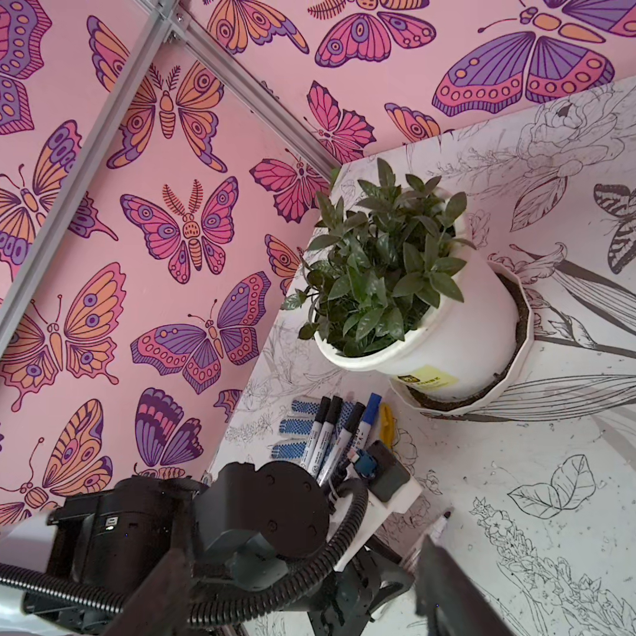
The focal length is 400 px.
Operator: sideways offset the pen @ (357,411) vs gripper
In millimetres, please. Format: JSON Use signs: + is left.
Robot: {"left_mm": -72}
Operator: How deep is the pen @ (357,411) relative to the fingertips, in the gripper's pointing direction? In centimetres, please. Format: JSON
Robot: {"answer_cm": 34}
